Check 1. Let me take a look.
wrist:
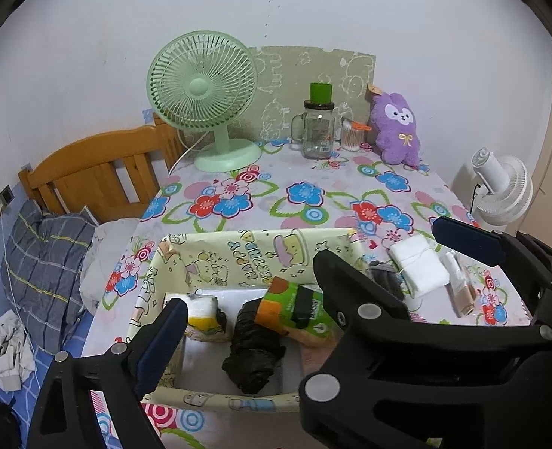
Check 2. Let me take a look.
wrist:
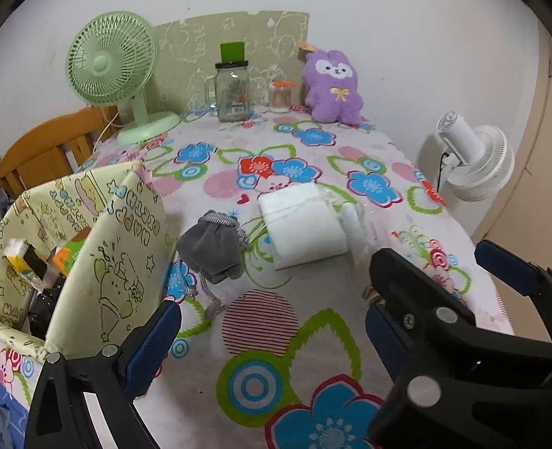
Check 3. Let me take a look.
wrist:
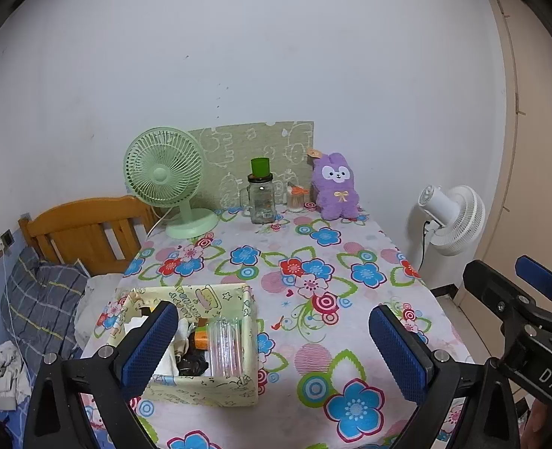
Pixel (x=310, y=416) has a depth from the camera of 21.7 centimetres.
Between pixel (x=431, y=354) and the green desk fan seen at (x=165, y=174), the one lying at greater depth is the green desk fan seen at (x=165, y=174).
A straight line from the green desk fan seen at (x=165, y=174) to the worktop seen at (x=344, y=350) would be 51.6 centimetres long.
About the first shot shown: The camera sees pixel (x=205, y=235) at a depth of 21.4 centimetres.
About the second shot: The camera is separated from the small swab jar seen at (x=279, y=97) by 49.0 centimetres.
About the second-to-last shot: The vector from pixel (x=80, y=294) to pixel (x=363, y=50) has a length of 72.0 centimetres.
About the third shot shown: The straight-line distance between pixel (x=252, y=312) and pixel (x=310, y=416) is 16.7 centimetres.
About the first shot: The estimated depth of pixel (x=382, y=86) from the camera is 53.0 centimetres.
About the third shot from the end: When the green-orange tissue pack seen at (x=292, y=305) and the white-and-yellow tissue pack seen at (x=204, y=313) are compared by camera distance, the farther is the green-orange tissue pack.
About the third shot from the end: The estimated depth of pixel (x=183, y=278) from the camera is 23.0 centimetres.
